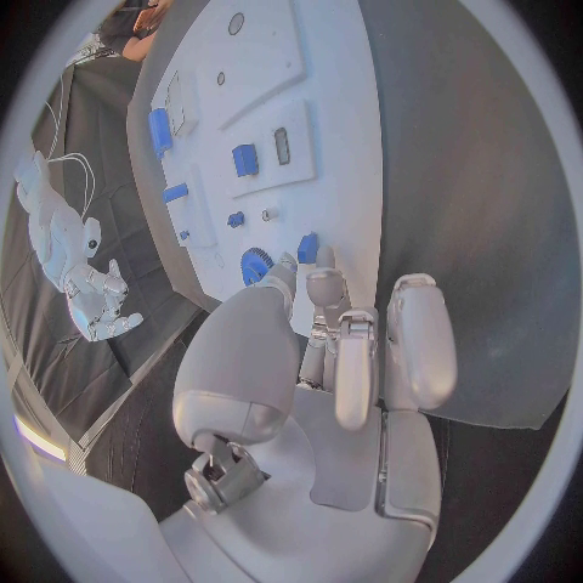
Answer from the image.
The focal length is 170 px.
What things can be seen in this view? The view shows a robot hand, a second white robot hand and arm, a white table, blue parts including a gear, pale boards with holes, black cloth and part of a person.
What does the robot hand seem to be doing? The robot hand seems to be picking up a small blue part from a white table.
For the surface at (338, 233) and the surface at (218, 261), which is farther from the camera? The surface at (218, 261).
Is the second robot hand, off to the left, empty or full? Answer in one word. Empty
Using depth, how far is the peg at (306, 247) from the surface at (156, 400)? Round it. 114 centimeters.
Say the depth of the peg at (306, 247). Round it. 14 centimeters.
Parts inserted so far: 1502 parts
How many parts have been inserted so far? So far, 1502 parts have been inserted.
